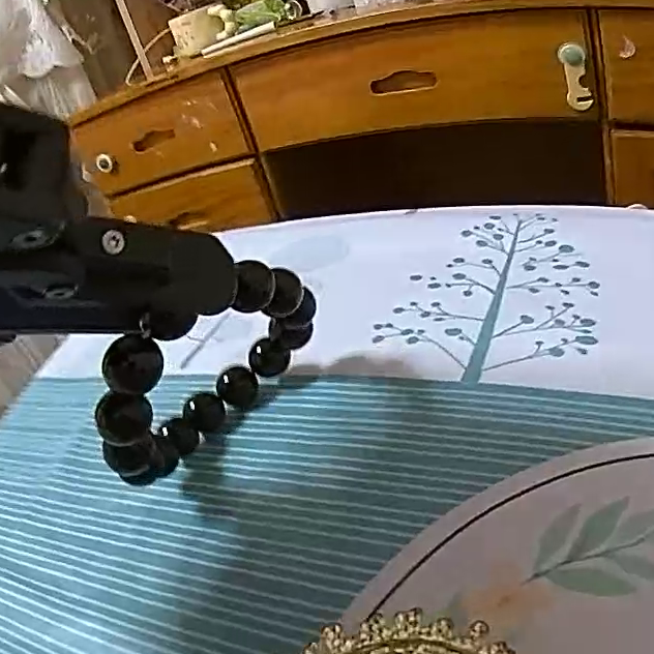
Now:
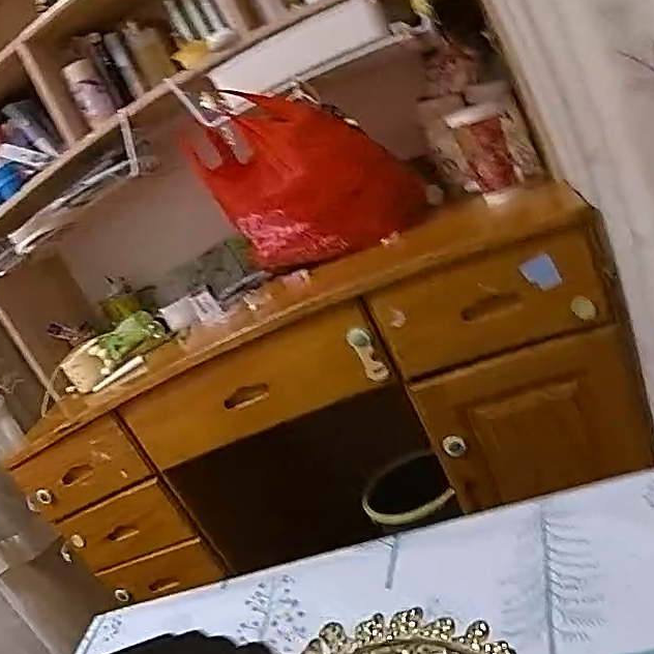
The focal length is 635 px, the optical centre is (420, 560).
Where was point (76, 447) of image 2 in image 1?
[162, 108]
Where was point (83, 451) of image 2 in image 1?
[170, 114]
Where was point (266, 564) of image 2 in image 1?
hidden
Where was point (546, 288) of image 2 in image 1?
out of view
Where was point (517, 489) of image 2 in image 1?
out of view
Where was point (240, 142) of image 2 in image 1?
out of view
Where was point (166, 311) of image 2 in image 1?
out of view
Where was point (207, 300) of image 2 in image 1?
out of view
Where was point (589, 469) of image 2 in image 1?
out of view
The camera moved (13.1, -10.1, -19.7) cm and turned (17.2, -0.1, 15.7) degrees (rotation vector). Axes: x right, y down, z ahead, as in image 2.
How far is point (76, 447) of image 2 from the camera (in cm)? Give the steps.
Match in image 1: (162, 108)
Lens distortion: too large to triangulate
Depth ≈ 108.1 cm
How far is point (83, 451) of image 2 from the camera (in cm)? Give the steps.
Match in image 1: (170, 114)
Lens distortion: too large to triangulate
Depth ≈ 108.7 cm
